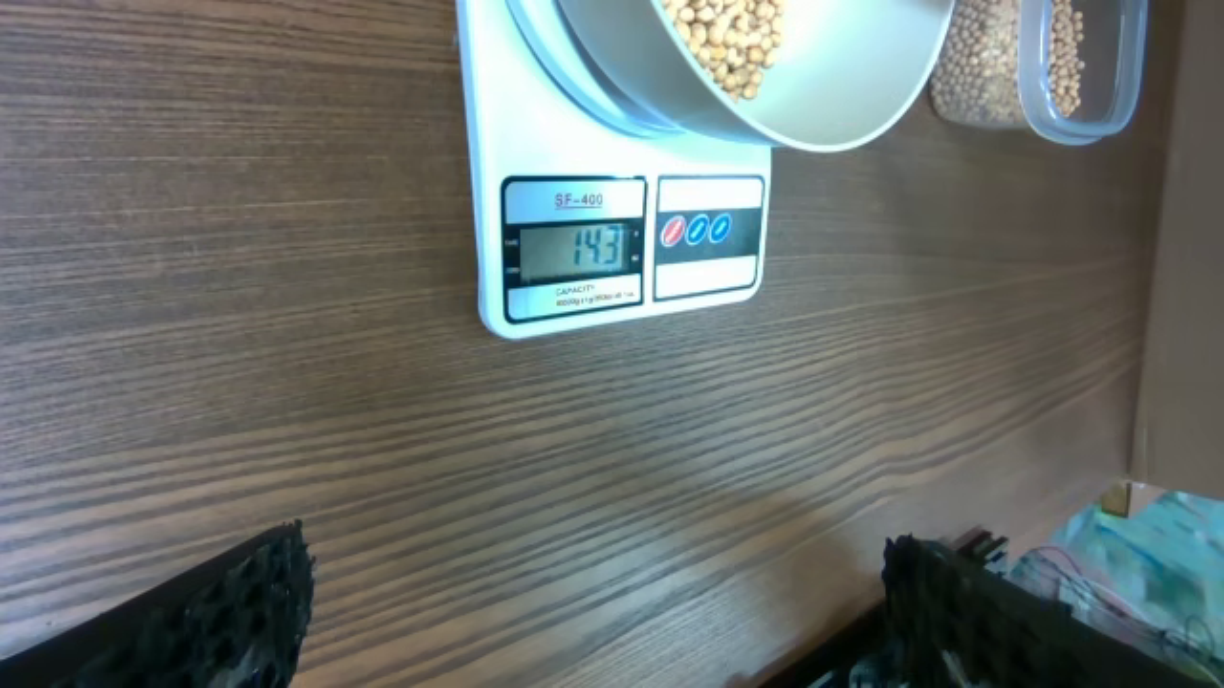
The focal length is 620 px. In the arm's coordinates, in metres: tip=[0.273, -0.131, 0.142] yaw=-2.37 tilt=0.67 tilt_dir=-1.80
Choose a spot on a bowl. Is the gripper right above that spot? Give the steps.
Bowl: at (844, 85)
Spot straight below the gripper: (367, 396)
Error right in the picture ≈ 0.165 m
Error up in the picture ≈ 0.122 m
Picture right, in the arm's axes = (cos(yaw), sin(yaw)) = (cos(-2.37), sin(-2.37)) = (-0.717, -0.697)
Picture up, in the arm's axes = (-sin(yaw), cos(yaw)) = (0.697, -0.717)
Move = error right × picture right + error up × picture up = 0.165 × (-0.717, -0.697) + 0.122 × (0.697, -0.717) = (-0.033, -0.202) m
New position = tip + move = (0.273, -0.131) + (-0.033, -0.202) = (0.240, -0.333) m
Length of the move = √((-0.033)² + (-0.202)²) = 0.205 m
Lined up (within 0.02 m)? 0.205 ≥ 0.02, so no
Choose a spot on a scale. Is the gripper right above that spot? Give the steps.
Scale: at (622, 199)
Spot straight below the gripper: (367, 396)
Error right in the picture ≈ 0.098 m
Error up in the picture ≈ 0.076 m
Picture right, in the arm's axes = (cos(yaw), sin(yaw)) = (cos(-2.37), sin(-2.37)) = (-0.717, -0.697)
Picture up, in the arm's axes = (-sin(yaw), cos(yaw)) = (0.697, -0.717)
Move = error right × picture right + error up × picture up = 0.098 × (-0.717, -0.697) + 0.076 × (0.697, -0.717) = (-0.017, -0.123) m
New position = tip + move = (0.273, -0.131) + (-0.017, -0.123) = (0.256, -0.254) m
Length of the move = √((-0.017)² + (-0.123)²) = 0.124 m
Lined up (within 0.02 m)? 0.124 ≥ 0.02, so no
